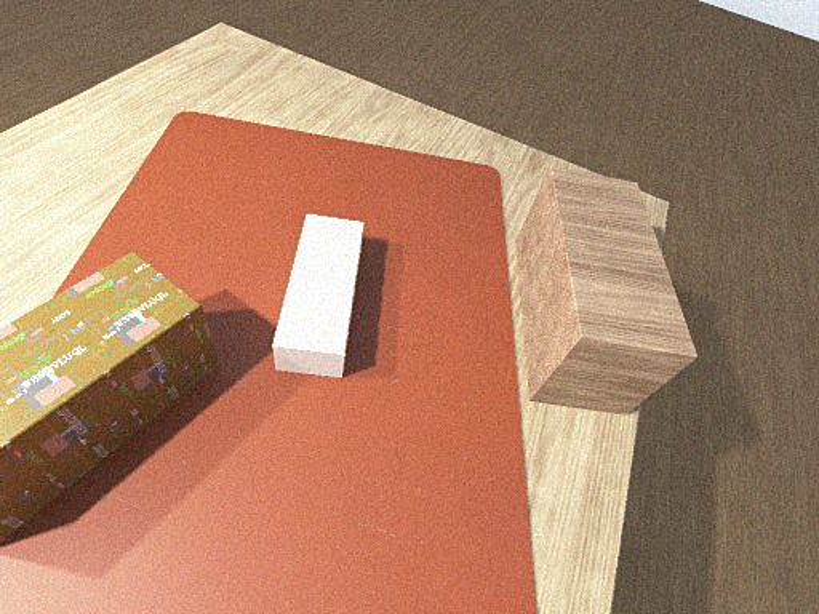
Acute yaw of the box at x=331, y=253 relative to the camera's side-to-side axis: 87°
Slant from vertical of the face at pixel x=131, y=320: 90°
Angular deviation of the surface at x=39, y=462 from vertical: 0°
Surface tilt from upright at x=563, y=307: 0°
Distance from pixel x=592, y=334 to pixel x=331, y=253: 22 cm
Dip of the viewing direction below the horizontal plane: 52°
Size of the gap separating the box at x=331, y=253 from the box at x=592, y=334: 16 cm
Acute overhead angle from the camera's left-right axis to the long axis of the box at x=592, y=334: 86°
